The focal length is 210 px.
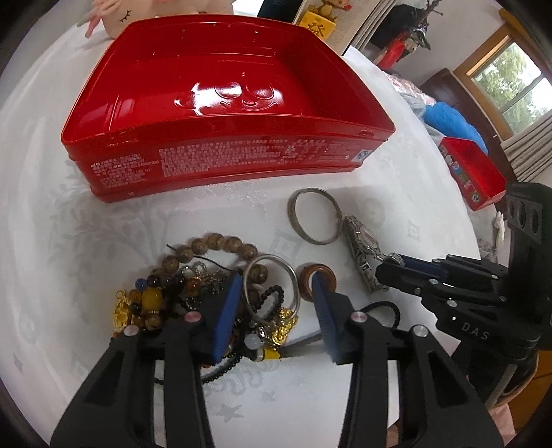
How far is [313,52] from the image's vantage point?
0.213 meters

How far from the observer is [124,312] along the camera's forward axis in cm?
9.6

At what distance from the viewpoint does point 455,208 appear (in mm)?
292

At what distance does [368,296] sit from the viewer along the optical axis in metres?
0.163

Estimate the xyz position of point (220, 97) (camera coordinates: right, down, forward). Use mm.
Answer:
(-60, -136, 188)

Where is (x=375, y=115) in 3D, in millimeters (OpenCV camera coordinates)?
(96, -108, 169)

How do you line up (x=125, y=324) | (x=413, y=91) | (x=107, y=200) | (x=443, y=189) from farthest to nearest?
(x=413, y=91)
(x=443, y=189)
(x=107, y=200)
(x=125, y=324)

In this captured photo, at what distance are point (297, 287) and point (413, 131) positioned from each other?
394mm

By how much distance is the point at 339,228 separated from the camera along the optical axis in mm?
176

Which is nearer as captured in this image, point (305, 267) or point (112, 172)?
point (112, 172)

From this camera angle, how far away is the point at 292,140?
130mm

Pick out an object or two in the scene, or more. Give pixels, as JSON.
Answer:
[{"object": "silver bangle", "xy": [271, 287]}, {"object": "blue cloth", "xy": [452, 120]}]

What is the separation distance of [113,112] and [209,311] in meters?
0.209

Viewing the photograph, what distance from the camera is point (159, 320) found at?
98mm

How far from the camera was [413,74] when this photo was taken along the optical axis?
1.709 metres

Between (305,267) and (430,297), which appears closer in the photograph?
(430,297)

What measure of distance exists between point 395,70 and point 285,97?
2818 millimetres

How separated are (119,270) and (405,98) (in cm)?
105.2
